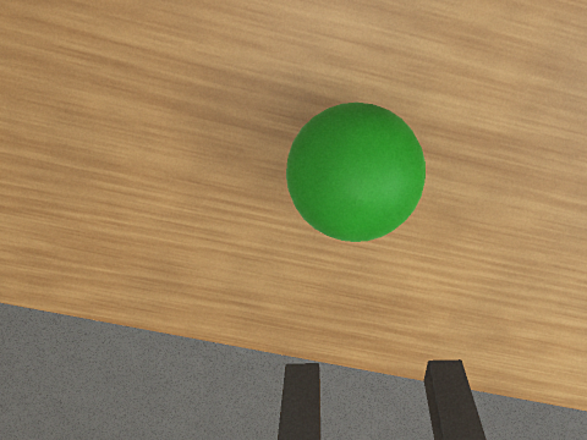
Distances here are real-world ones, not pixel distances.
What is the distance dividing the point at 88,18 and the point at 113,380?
1530 mm

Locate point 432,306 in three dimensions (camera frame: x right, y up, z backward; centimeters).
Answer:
(8.8, -5.5, -31.9)

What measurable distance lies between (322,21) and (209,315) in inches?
7.57

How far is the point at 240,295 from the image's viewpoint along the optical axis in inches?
12.65

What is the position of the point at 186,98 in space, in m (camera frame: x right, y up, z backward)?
(-0.055, 0.063, -0.265)

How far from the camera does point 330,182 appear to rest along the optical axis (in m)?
0.21

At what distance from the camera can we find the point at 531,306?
0.32 metres

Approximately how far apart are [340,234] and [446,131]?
0.09 metres

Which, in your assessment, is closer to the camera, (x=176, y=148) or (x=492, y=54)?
(x=492, y=54)

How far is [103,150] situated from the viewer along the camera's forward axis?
0.921ft

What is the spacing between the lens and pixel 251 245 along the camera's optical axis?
304 mm

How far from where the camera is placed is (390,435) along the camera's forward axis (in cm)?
165.1

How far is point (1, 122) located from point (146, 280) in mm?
117

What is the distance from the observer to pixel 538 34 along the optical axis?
0.790 feet

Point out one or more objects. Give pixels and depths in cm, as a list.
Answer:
- ball [356, 171]: 21.0 cm

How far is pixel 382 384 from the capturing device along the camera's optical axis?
1547 millimetres
